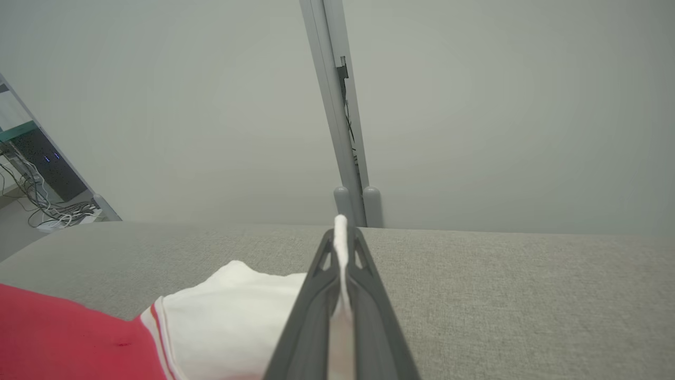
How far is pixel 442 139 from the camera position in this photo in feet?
1.591

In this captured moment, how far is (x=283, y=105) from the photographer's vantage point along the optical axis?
55.0cm

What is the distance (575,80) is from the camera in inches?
14.59

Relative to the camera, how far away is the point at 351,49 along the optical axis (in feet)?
1.462

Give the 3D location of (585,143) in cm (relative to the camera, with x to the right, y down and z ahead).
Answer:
(41.6, -11.2, 41.3)

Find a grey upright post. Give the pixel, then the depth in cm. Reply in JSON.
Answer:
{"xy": [337, 105], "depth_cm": 51.7}

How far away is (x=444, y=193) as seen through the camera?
55.1 cm

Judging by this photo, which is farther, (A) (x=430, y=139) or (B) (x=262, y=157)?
(B) (x=262, y=157)

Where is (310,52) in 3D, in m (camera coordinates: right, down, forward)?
(-0.042, -0.288, 0.472)

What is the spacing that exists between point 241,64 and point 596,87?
0.607m

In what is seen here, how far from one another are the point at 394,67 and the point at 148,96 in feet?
1.865

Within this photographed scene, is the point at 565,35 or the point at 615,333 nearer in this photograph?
the point at 615,333

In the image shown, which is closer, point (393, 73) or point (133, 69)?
point (393, 73)

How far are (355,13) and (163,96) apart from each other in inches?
18.60

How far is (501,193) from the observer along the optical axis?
1.677ft

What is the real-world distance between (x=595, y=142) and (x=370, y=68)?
392 mm

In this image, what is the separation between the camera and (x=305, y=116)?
0.552 metres

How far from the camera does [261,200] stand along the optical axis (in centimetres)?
74.3
